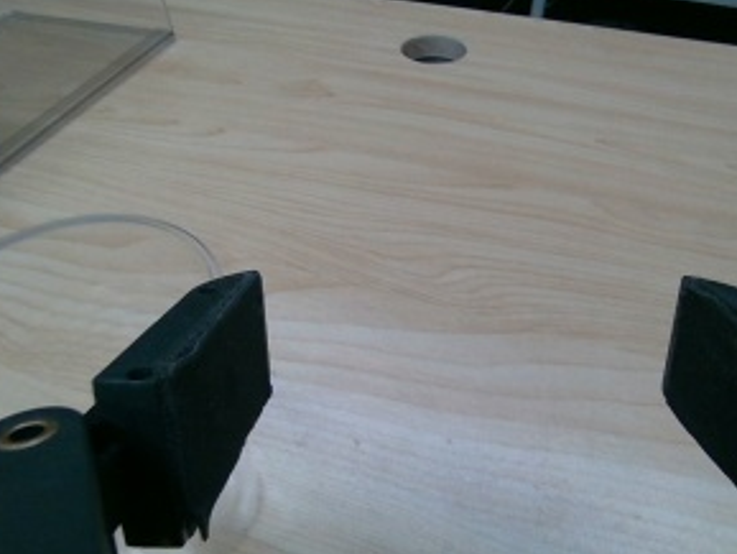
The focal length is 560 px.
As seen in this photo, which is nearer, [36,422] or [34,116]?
[36,422]

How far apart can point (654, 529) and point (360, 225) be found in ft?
0.60

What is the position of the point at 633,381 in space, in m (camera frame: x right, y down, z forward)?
(0.106, 0.042, 0.211)

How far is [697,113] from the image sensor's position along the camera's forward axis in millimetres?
348

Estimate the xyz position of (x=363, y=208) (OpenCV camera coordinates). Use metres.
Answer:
(-0.002, -0.036, 0.294)

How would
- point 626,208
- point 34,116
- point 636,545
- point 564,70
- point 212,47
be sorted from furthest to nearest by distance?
point 212,47, point 564,70, point 34,116, point 626,208, point 636,545

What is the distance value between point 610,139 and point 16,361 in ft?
1.07

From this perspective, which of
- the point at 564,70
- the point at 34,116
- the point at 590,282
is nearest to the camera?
the point at 590,282

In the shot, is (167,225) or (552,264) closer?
(552,264)

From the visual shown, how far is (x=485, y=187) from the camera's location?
11.87 inches

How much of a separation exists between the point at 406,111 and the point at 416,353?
0.633 feet

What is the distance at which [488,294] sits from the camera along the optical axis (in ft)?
0.81

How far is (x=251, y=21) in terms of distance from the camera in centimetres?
46.4

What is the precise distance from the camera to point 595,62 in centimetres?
40.1

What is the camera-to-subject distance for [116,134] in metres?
0.35

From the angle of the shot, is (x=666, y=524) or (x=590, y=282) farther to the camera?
(x=590, y=282)

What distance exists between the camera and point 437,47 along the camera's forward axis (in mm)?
426

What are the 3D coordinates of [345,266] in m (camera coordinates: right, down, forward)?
(-0.010, -0.005, 0.264)

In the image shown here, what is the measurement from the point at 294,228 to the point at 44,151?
0.553 feet

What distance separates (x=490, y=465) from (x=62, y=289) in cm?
20.4

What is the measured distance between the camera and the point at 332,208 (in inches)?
11.62

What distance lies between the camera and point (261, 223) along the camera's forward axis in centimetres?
28.9
